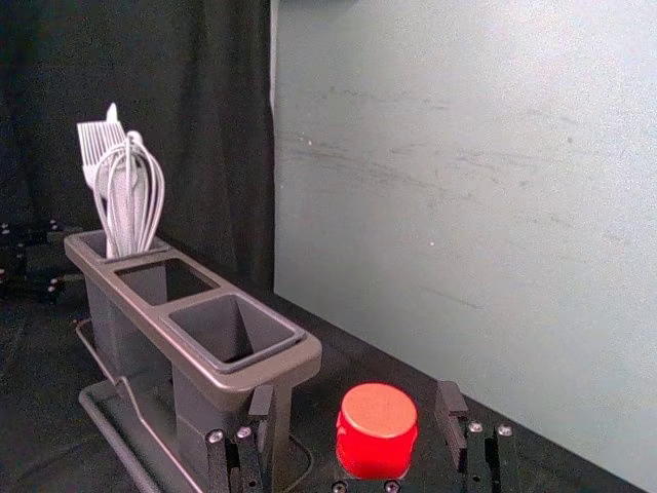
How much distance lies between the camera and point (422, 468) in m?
0.337

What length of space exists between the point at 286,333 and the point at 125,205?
0.170 meters

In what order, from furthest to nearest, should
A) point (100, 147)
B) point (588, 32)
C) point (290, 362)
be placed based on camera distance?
point (588, 32), point (100, 147), point (290, 362)

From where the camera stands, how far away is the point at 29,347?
0.437 meters

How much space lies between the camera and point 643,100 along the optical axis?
495 mm

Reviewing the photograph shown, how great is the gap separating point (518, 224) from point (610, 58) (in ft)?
0.804

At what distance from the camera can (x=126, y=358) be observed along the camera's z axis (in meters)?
0.315

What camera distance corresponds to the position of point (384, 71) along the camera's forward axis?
2.366ft

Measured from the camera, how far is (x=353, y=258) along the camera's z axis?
34.33 inches

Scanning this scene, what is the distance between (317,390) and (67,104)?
0.694m

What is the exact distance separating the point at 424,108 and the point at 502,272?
0.306 m

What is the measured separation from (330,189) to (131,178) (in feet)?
1.971

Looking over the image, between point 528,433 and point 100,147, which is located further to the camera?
point 528,433

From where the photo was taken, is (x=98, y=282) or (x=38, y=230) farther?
(x=38, y=230)

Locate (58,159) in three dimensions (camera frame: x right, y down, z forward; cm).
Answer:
(-50.9, -16.5, 75.4)

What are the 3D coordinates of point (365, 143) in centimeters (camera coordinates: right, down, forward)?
(7.3, -20.2, 78.4)

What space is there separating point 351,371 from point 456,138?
423 millimetres

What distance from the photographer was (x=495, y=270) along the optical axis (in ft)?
2.204

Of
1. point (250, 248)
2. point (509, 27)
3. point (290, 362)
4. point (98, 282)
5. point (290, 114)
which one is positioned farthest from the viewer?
point (250, 248)

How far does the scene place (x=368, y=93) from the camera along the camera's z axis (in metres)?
0.755

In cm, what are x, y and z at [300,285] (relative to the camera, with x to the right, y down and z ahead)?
(-7.0, 9.4, 101.1)

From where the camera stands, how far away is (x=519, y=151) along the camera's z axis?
604 mm

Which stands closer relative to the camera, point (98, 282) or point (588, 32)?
point (98, 282)
